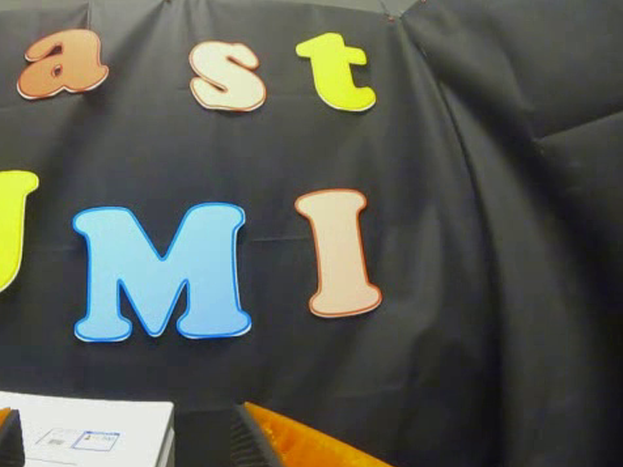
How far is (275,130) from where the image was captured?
98.0 centimetres

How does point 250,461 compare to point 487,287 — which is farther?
point 487,287

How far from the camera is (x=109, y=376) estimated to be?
714mm

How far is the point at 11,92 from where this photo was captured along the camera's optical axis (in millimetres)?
815

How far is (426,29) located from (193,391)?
117.6 centimetres

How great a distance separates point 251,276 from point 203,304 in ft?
0.386

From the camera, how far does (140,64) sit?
0.954m

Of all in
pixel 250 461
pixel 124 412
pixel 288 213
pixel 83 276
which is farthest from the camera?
pixel 288 213

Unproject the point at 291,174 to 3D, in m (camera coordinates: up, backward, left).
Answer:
(0.148, -0.950, 0.042)

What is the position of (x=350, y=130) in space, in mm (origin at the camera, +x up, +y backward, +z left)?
(281, -1028, -110)

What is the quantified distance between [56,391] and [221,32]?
112.4 centimetres

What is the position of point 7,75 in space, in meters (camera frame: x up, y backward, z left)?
(0.502, -0.826, 0.750)

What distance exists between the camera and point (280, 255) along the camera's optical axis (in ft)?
2.901

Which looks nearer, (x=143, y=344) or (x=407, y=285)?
(x=143, y=344)

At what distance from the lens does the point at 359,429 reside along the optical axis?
816 mm

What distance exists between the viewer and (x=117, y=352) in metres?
0.732

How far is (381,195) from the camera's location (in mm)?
986

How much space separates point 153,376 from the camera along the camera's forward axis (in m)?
0.741

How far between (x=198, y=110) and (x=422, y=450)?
3.380 ft

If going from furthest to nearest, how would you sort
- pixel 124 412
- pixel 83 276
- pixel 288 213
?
pixel 288 213 → pixel 83 276 → pixel 124 412

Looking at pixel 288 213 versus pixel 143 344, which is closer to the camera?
pixel 143 344

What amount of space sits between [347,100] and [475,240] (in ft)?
1.632

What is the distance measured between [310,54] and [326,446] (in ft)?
3.785
